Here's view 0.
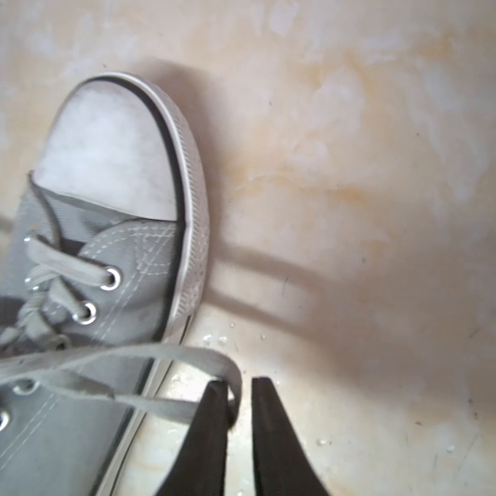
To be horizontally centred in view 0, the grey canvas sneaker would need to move right.
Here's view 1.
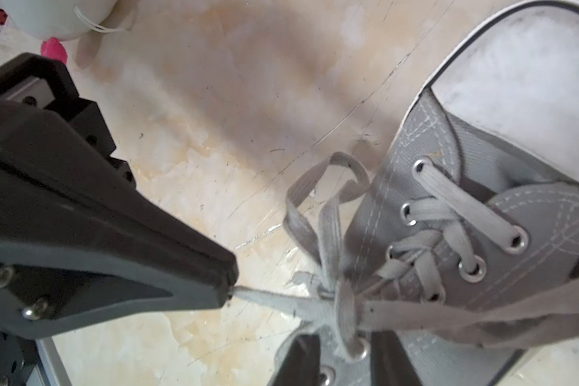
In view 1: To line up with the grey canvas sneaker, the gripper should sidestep right.
